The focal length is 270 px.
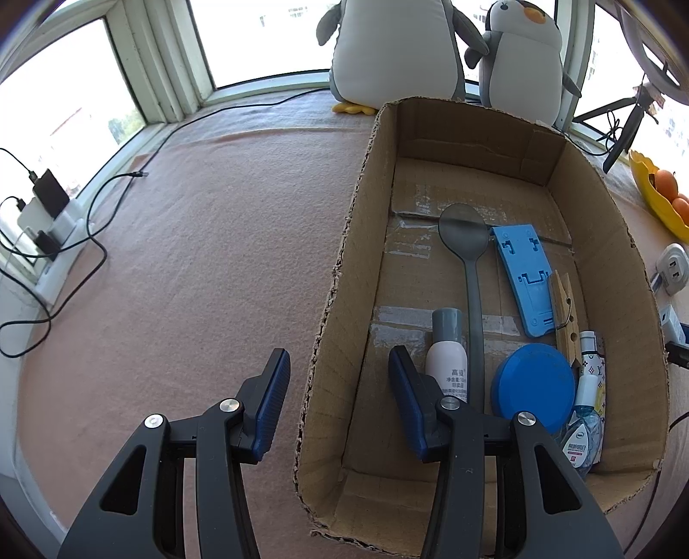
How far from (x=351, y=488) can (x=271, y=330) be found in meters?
0.10

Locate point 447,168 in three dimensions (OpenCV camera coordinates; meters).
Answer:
(0.095, -0.104, 0.204)

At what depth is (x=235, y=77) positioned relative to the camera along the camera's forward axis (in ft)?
1.25

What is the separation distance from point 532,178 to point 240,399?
0.28 m

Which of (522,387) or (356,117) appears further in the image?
(356,117)

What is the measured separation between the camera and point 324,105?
0.32 meters

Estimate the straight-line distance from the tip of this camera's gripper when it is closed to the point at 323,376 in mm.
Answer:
52

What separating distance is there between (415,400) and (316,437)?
35 millimetres

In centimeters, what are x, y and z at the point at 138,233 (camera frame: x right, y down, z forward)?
(-21.0, -5.5, 21.5)

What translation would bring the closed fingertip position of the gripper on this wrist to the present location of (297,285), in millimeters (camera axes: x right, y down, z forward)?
(-26, -35, 33)

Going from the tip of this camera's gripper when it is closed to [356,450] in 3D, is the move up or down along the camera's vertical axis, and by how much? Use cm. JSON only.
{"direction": "down", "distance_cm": 4.3}

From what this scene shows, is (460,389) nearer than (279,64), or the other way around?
(460,389)

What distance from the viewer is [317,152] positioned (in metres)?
0.24

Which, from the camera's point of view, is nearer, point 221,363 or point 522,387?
point 522,387

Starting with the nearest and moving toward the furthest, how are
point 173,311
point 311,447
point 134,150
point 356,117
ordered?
point 311,447
point 173,311
point 356,117
point 134,150

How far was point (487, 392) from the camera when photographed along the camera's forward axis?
0.11 meters

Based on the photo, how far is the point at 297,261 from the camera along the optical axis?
0.567 ft

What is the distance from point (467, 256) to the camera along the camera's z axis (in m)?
0.15

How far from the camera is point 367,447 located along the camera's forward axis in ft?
0.36

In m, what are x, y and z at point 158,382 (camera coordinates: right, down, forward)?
(-0.119, 0.063, 0.136)

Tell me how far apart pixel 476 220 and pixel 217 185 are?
236 millimetres

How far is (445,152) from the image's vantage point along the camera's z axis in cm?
20.2

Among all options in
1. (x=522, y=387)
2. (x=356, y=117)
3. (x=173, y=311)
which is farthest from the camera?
(x=356, y=117)

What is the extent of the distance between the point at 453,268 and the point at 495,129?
0.14 meters

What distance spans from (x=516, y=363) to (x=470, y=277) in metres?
0.06

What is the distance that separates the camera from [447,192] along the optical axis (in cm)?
18.7

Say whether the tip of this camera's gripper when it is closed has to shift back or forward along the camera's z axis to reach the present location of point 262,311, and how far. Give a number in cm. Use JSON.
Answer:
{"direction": "forward", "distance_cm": 2.6}
